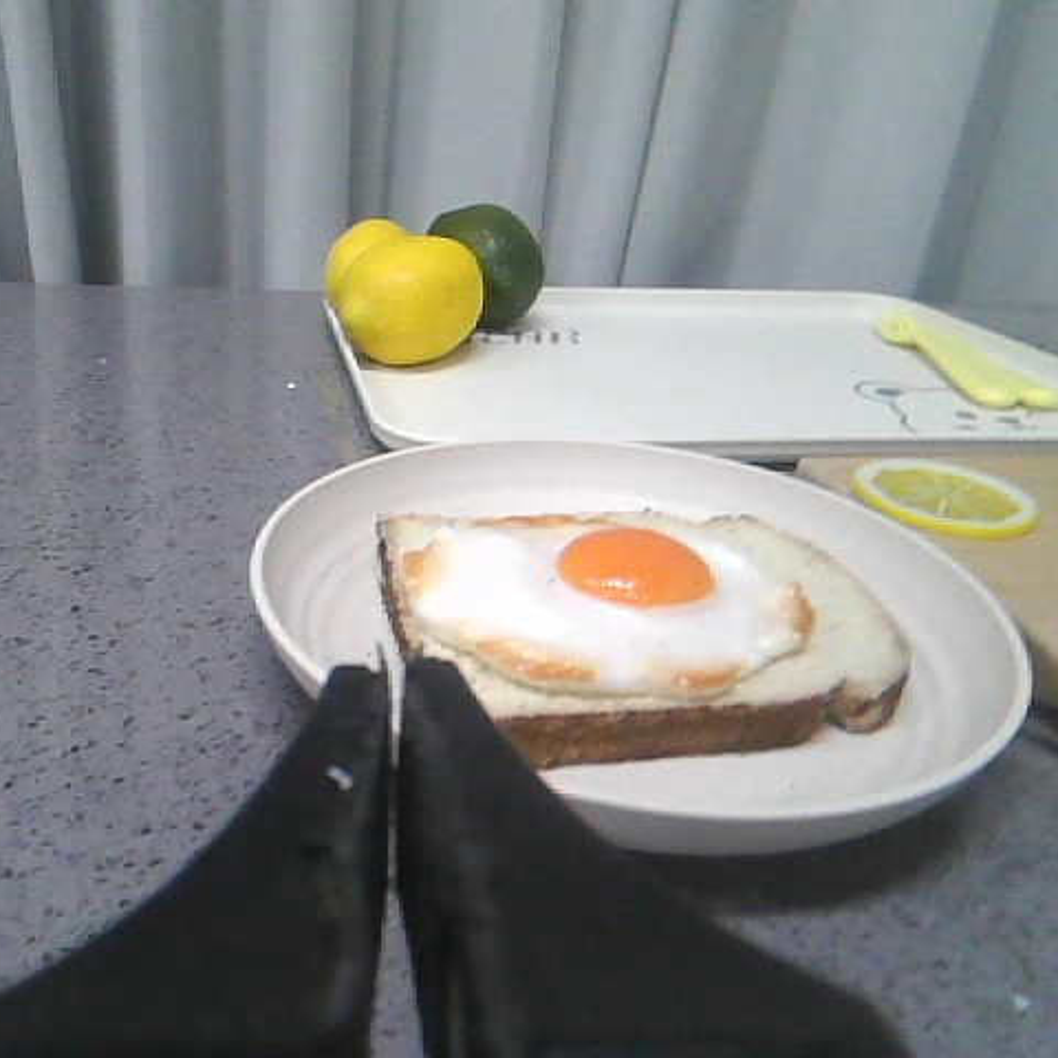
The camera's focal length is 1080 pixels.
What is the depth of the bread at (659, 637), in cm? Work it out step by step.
Physical size ≈ 13.2 cm
Opposite edges: (396, 641), (903, 635)
Size in the image = √((903 - 396)² + (641 - 635)²) = 507 px
Distance from the camera = focal length × physical size / size in the image = 1080 × 13.2 / 507 = 28.1 cm
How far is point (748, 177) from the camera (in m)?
0.775
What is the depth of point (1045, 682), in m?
0.290
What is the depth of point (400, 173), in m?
0.720
